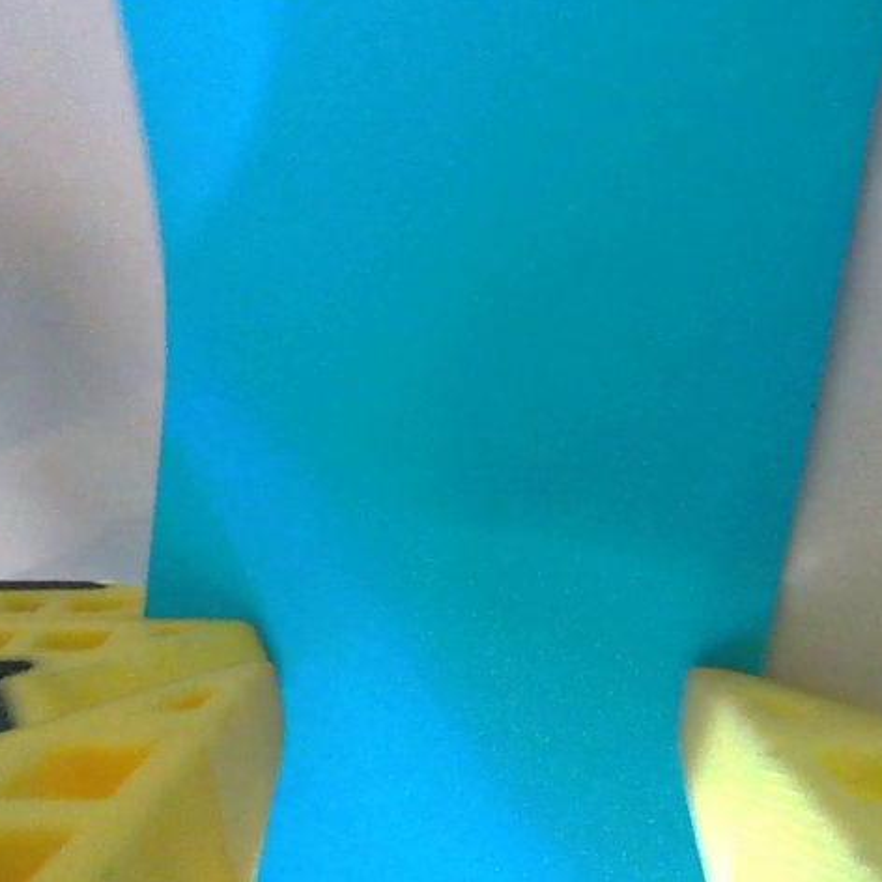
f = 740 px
**in my own camera frame should I move up or down so I'm pointing straight at the thin cyan-turquoise paper sheet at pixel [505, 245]**
up

**What's the distance to the thin cyan-turquoise paper sheet from the camera position? In millimeters, please.**
83 millimetres

**In the left-right direction, how far is the thin cyan-turquoise paper sheet from the fingers? In millimeters, please.**
right by 2 millimetres

